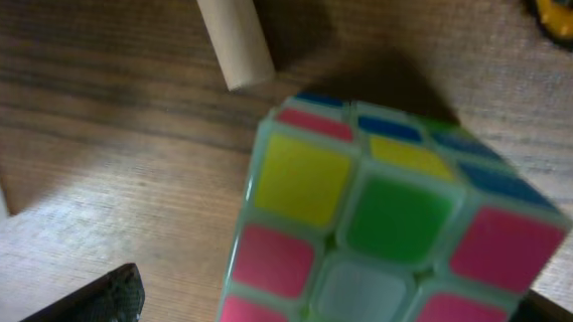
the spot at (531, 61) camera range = 9 cm.
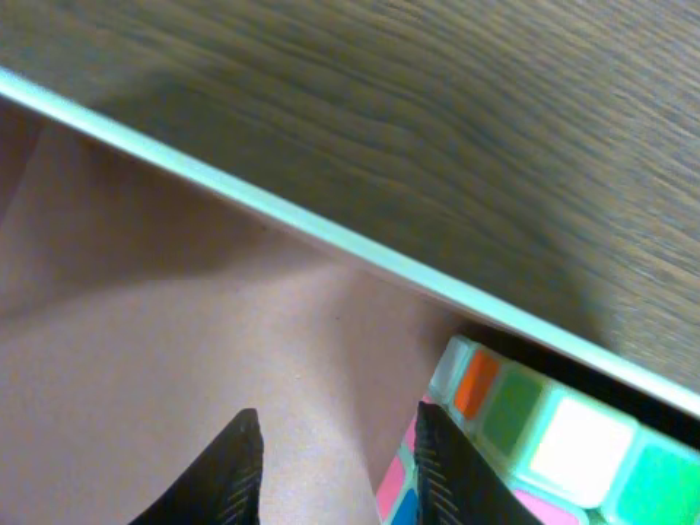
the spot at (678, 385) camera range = 15 cm.
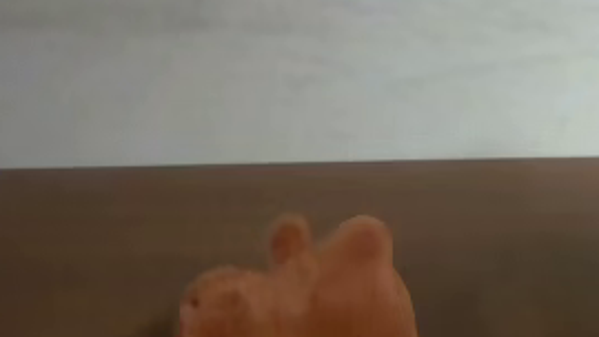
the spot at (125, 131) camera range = 64 cm.
